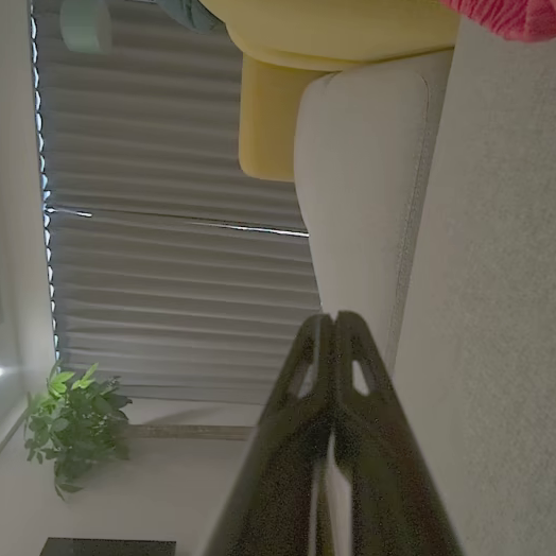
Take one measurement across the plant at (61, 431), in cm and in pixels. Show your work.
Physical size ≈ 70.9 cm
Edges: (28, 453), (119, 394)
Size in the image = √((119 − 28)² + (453 − 394)²) = 108 px
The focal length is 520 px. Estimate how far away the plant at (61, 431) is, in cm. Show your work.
Depth = focal length × physical size ÷ size in the image = 520 × 70.9 ÷ 108 = 341.4 cm
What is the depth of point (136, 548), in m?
2.915
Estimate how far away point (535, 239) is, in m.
0.224
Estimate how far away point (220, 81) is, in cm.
350.6
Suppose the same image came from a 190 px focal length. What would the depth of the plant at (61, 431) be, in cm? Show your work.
Depth = focal length × physical size ÷ size in the image = 190 × 70.9 ÷ 108 = 124.7 cm
